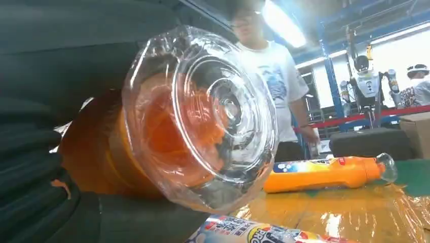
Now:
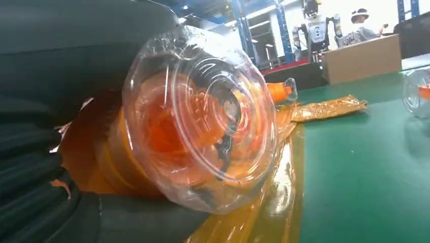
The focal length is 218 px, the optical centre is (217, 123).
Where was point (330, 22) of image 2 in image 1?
[384, 77]
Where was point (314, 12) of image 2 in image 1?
[364, 67]
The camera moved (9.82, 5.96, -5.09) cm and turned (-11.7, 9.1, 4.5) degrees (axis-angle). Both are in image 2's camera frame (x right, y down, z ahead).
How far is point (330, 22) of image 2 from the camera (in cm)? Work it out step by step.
Match in image 1: (384, 77)
Lens distortion: small
Corrected for the turn = (384, 77) rotated by (11.7, -9.1, -4.5) degrees = (338, 23)
Parallax in x = 338 − 330 = 8 px, too small to triangulate
Estimated depth ≈ 327.8 cm
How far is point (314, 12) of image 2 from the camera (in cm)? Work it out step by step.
Match in image 1: (364, 67)
Lens distortion: small
Corrected for the turn = (364, 67) rotated by (11.7, -9.1, -4.5) degrees = (321, 13)
Parallax in x = 321 − 314 = 7 px, too small to triangulate
Estimated depth ≈ 324.8 cm
